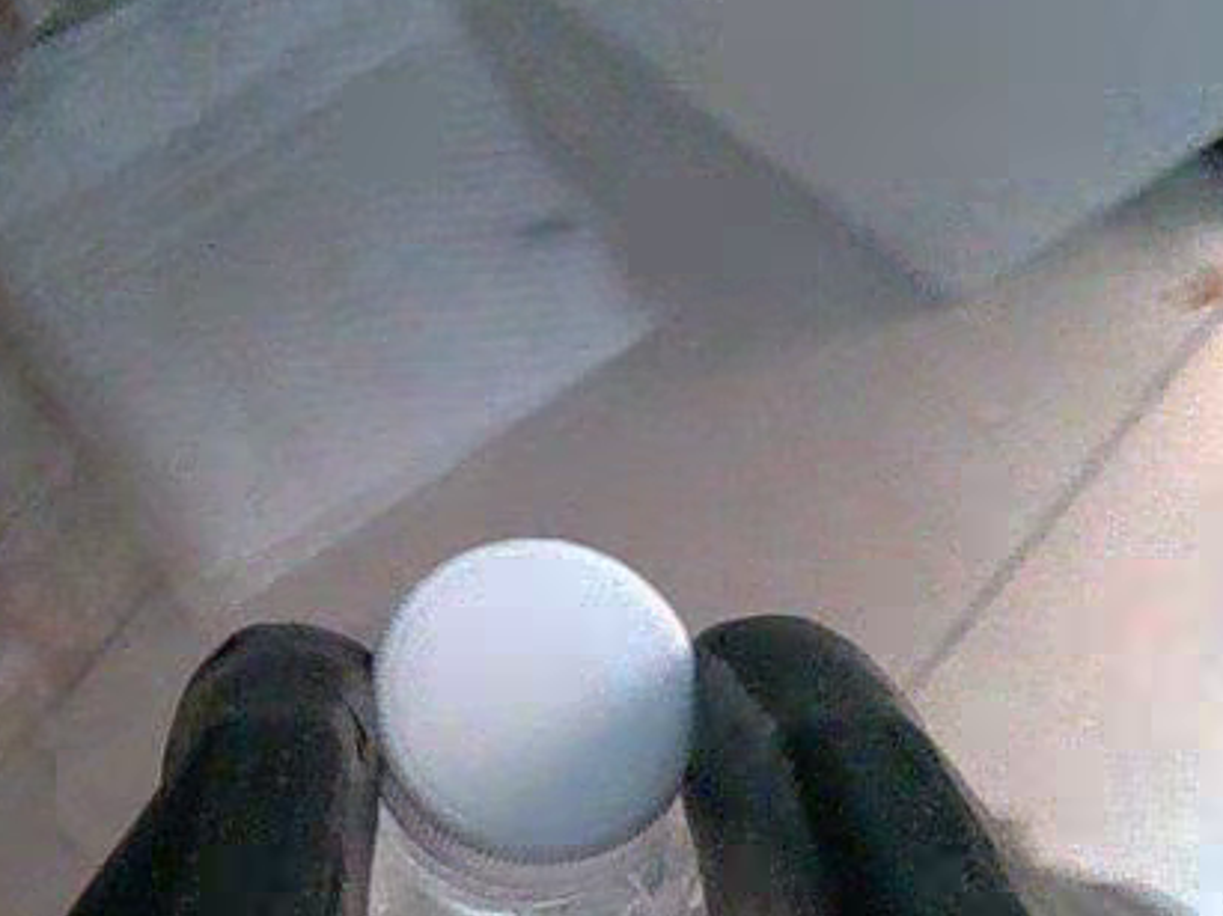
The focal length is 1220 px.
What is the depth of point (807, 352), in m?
0.632
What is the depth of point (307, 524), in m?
0.648
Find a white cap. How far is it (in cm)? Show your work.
Location: (534, 664)
Edge pixels: (534, 539), (534, 860)
Apparent size = 860 - 539 = 321 px
Real size: about 2.6 cm
Depth = focal length * real size / apparent size = 1220 * 2.6 / 321 = 9.9 cm
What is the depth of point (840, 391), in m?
0.631
